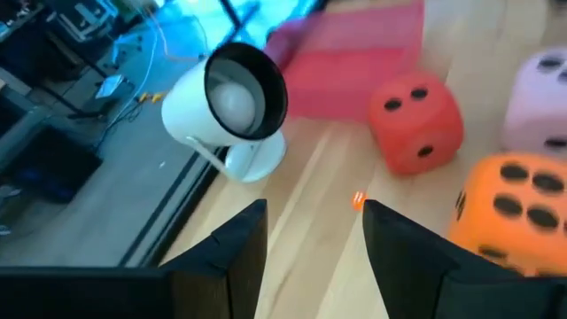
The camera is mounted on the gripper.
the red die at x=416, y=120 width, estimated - 8.7 centimeters.
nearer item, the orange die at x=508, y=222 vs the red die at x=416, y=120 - The orange die.
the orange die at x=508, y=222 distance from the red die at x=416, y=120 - 12.5 centimeters.
